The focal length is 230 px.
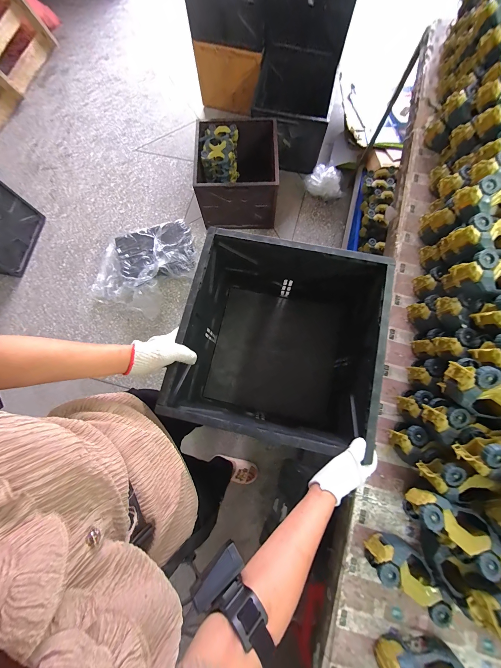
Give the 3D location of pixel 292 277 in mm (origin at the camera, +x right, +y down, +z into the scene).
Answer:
(125, -166, 689)

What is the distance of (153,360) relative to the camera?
17.36 inches

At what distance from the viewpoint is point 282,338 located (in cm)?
76.6

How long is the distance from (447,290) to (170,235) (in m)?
1.269

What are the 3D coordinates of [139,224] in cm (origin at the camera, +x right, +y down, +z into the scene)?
(-68.7, -68.2, 145.4)

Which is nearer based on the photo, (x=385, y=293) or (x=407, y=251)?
(x=385, y=293)

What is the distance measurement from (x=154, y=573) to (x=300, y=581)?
20.1cm

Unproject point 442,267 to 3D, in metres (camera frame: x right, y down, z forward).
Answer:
(0.466, -0.162, 0.569)

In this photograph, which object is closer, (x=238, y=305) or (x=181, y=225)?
(x=238, y=305)

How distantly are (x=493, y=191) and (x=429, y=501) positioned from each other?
24.56 inches

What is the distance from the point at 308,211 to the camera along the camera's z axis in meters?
1.442

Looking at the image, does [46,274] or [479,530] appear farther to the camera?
[46,274]

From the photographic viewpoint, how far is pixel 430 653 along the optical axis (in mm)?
421

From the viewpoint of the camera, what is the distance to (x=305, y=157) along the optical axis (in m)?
1.380

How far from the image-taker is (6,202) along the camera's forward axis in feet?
4.234

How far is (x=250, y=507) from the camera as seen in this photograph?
1.092 m

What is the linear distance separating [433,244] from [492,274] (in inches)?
6.83

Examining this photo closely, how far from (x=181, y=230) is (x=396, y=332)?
46.58 inches

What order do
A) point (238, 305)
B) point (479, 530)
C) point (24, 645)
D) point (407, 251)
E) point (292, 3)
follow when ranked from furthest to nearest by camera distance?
1. point (292, 3)
2. point (238, 305)
3. point (407, 251)
4. point (479, 530)
5. point (24, 645)

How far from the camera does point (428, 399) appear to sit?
19.83 inches

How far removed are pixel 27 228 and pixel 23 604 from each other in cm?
190.8

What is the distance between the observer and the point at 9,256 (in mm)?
1318

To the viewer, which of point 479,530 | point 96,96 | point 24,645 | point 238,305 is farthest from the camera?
point 96,96
